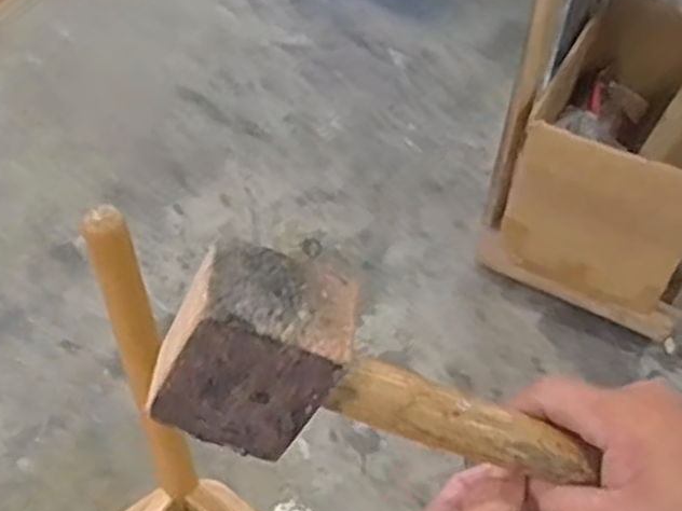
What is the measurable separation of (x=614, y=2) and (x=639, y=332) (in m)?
0.622

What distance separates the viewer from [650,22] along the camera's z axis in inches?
59.12

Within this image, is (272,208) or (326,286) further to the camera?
(272,208)

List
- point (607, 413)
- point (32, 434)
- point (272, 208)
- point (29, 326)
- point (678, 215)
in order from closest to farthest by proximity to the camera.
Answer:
point (607, 413), point (678, 215), point (32, 434), point (29, 326), point (272, 208)

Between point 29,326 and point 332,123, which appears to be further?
point 332,123

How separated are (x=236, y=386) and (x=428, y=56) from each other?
198.5 centimetres

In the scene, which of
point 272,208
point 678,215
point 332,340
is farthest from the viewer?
point 272,208

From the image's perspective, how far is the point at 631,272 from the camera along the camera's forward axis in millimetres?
1508

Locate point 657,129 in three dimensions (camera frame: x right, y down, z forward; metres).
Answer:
(0.623, -0.248, 1.675)

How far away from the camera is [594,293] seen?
159.0cm

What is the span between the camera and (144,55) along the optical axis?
2209mm

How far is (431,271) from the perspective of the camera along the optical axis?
178.7cm

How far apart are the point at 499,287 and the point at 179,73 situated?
1.013 meters

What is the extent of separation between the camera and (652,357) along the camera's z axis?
64.38 inches

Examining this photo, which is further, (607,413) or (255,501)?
(255,501)

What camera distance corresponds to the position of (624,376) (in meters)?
1.635

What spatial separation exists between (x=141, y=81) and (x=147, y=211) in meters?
0.454

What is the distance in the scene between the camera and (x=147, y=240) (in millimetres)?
1805

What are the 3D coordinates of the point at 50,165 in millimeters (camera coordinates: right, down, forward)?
(-711, -219, 1966)

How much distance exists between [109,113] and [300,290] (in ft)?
6.141

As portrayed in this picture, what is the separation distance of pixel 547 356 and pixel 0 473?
107.2 centimetres

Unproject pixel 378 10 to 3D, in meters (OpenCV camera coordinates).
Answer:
(0.098, -0.673, 2.282)

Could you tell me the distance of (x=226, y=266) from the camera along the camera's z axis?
0.320m
